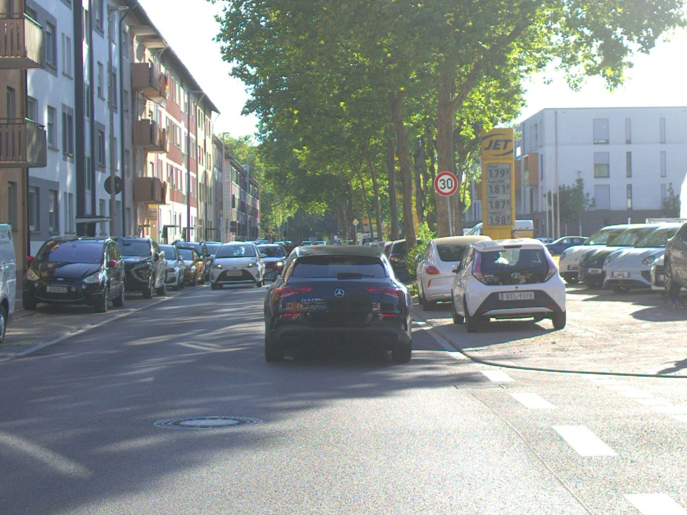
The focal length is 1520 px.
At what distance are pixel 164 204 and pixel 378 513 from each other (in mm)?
72381

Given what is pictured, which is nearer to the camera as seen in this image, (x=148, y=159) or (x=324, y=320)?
(x=324, y=320)

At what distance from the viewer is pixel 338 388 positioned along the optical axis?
14.9 metres

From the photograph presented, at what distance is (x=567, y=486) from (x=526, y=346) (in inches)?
481

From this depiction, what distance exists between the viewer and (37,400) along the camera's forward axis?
14366 mm

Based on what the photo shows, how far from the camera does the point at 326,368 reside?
17.5 metres

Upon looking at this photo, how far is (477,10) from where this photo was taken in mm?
31524

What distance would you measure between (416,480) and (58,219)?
41.9 meters

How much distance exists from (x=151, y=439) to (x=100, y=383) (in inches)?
206

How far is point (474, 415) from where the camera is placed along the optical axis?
12539mm

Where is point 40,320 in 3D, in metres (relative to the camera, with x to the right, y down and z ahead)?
(-5.96, 1.23, 29.91)

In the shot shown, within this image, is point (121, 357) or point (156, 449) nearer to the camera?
point (156, 449)

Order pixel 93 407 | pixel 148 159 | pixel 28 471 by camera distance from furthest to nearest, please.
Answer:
pixel 148 159 > pixel 93 407 > pixel 28 471

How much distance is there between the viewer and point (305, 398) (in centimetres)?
1408

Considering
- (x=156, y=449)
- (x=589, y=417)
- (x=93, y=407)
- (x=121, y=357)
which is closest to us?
(x=156, y=449)

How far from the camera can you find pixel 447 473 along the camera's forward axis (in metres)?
9.50

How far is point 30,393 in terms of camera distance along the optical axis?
15.3 meters

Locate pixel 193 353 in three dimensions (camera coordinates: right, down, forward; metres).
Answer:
(-2.02, 1.28, 20.35)

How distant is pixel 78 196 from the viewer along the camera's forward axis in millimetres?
54303

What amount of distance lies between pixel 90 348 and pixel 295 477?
13250mm

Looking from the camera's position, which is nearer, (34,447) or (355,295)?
(34,447)

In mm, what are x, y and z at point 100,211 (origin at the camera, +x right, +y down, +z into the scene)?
(-9070, -1711, 56599)

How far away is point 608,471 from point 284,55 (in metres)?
39.5
